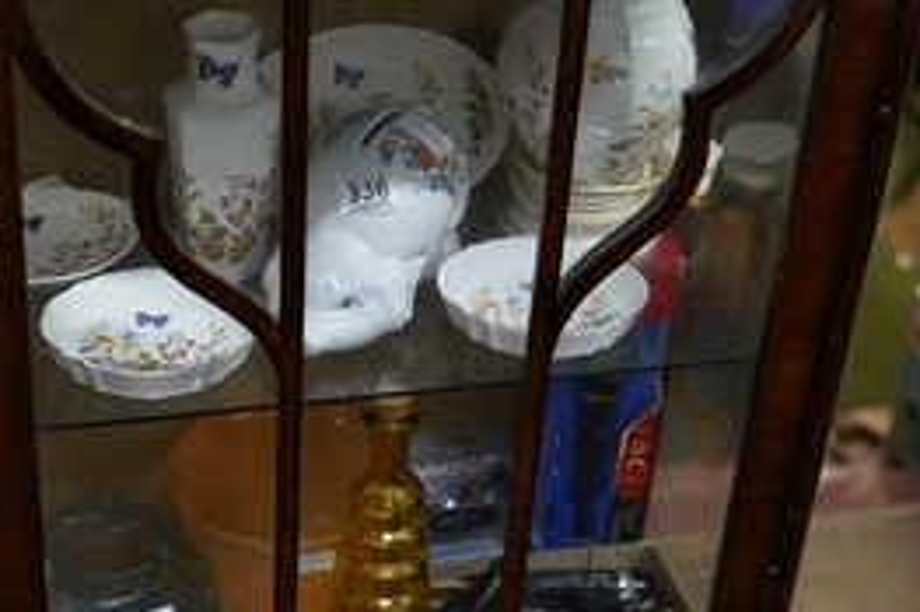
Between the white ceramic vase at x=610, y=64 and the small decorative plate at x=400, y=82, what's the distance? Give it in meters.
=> 0.15m.
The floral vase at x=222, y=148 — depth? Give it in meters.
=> 1.78m.
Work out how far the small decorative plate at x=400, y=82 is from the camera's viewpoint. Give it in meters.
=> 1.87m.
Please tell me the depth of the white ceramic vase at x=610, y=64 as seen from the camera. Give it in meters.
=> 1.82m.
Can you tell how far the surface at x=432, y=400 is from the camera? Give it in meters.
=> 1.95m.
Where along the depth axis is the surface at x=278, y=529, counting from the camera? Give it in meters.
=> 1.92m.
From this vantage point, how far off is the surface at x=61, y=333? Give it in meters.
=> 1.84m.
